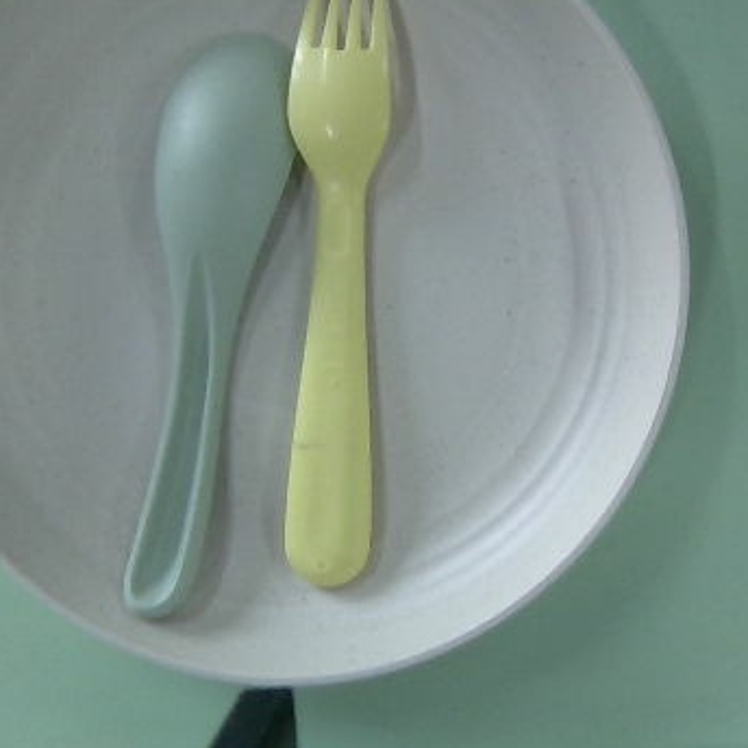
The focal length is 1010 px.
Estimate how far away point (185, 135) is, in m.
0.25
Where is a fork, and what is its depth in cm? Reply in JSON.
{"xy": [340, 72], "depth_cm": 25.4}
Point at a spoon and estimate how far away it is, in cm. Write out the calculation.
Pixel: (225, 153)
Opposite edges: (158, 616), (241, 35)
Size in pixels = sqrt((241 - 158)^2 + (616 - 35)^2) = 587 px
Real size: about 15.3 cm
Depth = focal length * real size / size in pixels = 1010 * 15.3 / 587 = 26.3 cm
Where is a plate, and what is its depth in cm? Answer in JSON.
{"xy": [529, 225], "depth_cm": 26.9}
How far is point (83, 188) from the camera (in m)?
0.27
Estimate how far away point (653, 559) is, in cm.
27.3
